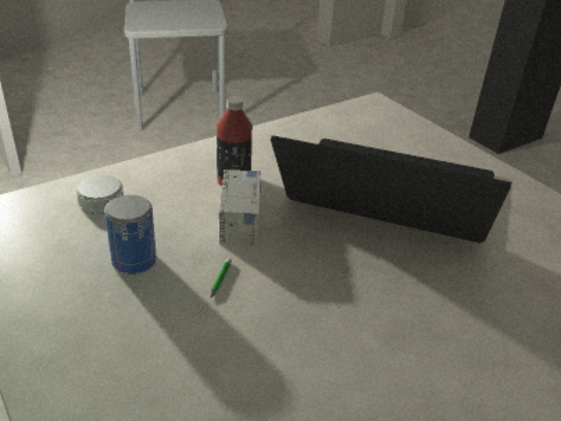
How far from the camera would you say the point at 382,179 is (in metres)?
0.99

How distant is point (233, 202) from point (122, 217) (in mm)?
202

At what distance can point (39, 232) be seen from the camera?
3.476 ft

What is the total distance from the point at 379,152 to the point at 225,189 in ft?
1.30

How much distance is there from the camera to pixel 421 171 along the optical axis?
0.93 meters

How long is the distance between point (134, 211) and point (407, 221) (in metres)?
0.48

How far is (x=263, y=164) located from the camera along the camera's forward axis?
1.28 metres

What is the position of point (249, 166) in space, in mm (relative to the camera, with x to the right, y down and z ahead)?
(-60, -85, 1193)

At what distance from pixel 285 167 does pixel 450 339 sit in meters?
0.38

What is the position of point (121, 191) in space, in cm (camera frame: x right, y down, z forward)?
(-29.2, -3.6, 112.6)

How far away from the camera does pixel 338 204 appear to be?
3.737ft

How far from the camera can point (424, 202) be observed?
1.02m

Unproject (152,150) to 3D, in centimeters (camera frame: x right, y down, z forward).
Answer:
(-56.0, -26.1, 268.8)

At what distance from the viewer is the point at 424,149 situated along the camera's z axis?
4.478ft

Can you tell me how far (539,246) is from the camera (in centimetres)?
110.4

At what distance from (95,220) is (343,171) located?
1.476 feet

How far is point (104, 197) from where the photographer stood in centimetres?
109.8
